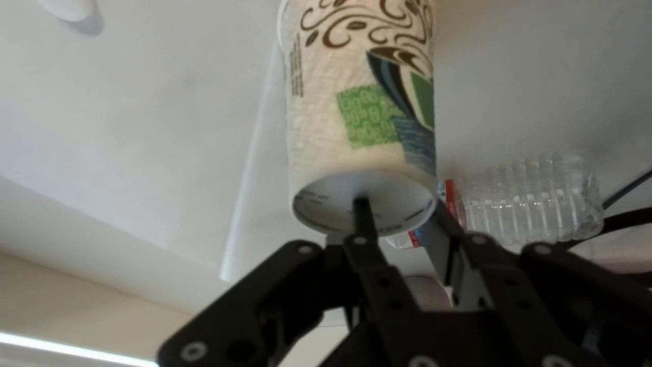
distance from camera to the paper cup? [millimetres]
139
